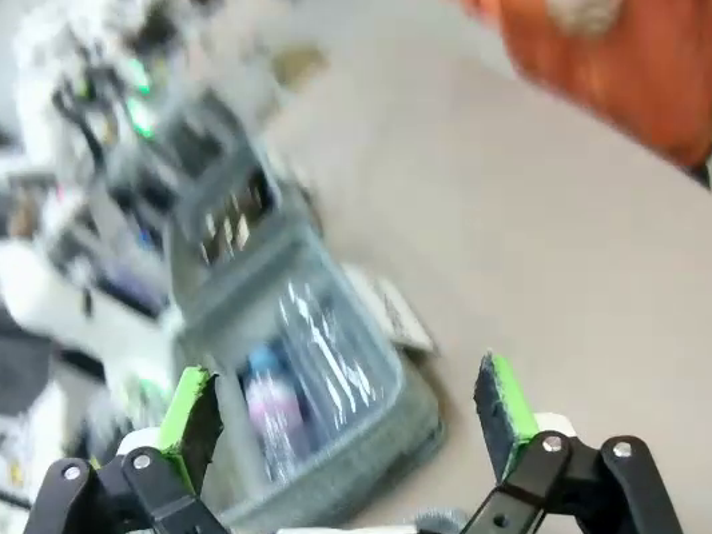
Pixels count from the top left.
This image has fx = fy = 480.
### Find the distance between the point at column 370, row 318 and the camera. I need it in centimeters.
Estimated at 43.0 centimeters.

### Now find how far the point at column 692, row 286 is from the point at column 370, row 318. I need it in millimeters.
approx 286 millimeters

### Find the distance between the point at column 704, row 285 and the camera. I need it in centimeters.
33.5 centimeters, roughly.

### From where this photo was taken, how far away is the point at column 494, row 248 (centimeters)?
It's roughly 49.0 centimeters from the lens.

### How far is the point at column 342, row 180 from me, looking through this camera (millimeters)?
Somewhere near 710 millimeters.

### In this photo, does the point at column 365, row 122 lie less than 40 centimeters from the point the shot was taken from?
no

